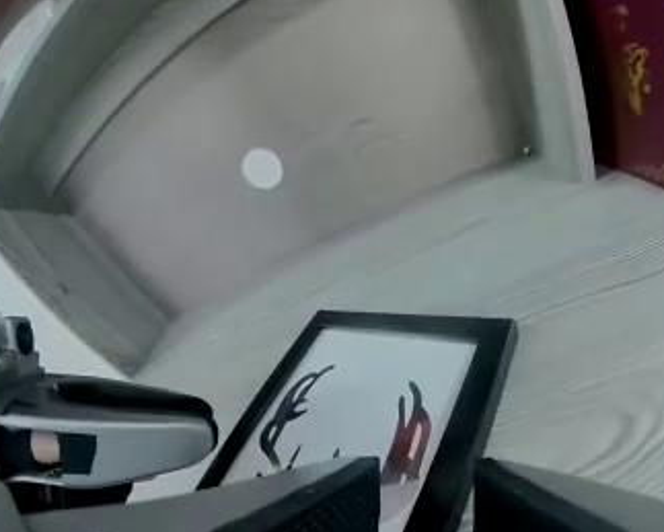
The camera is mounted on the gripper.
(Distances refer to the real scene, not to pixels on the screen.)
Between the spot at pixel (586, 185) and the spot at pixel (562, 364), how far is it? 7.2 inches
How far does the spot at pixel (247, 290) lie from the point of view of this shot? 16.5 inches
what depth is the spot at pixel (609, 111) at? 6.9 inches
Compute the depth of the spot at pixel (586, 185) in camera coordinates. 7.9 inches
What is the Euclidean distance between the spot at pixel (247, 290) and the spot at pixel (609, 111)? 17.2 inches
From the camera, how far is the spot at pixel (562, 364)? 4.4 inches
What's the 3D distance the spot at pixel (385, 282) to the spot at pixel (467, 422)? 5.9 inches
